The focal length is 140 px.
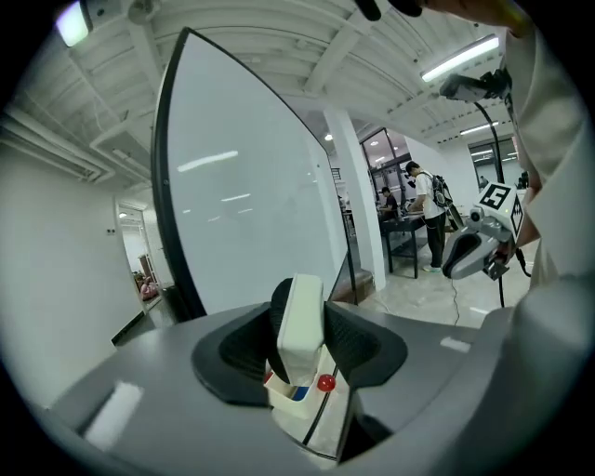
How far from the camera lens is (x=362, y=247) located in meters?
1.79

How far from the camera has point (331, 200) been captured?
903 millimetres

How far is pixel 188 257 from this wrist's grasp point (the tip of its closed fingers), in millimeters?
148

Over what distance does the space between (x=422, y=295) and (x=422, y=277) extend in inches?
17.11

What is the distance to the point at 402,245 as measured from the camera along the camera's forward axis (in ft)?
6.84

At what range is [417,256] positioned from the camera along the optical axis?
2196 millimetres

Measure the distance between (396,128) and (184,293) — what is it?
12.850 ft

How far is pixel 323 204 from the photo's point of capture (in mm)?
727

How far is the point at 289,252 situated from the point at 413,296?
6.242ft

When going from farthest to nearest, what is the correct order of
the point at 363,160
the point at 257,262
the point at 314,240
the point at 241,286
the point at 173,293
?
the point at 363,160 > the point at 314,240 > the point at 257,262 > the point at 241,286 > the point at 173,293

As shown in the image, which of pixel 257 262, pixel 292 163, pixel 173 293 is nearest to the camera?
pixel 173 293

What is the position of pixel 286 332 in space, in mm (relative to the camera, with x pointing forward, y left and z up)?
(68, 6, -54)

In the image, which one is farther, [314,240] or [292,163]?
[314,240]

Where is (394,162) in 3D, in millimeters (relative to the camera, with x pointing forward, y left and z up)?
(5175, -4441, 3329)

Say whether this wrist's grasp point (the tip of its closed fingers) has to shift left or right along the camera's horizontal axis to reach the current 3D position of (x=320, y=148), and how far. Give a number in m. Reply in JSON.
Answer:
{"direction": "right", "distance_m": 0.164}

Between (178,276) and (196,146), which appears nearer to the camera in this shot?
(178,276)

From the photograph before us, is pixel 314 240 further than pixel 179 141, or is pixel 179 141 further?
pixel 314 240

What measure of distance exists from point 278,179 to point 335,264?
54.9 cm

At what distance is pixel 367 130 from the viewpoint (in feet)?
16.25

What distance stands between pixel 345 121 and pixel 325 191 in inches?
58.94

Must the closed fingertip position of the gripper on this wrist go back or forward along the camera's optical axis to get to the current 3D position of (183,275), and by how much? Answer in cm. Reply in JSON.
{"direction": "forward", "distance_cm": 2.7}

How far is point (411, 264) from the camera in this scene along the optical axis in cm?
202.4

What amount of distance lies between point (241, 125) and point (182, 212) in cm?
24.1

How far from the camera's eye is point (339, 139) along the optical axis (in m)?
1.58

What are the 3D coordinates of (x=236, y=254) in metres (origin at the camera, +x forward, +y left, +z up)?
(0.214, 0.097, -0.031)

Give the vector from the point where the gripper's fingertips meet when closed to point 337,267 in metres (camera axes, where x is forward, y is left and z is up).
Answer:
(0.667, -0.228, -0.131)

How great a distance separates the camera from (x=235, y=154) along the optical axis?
234 millimetres
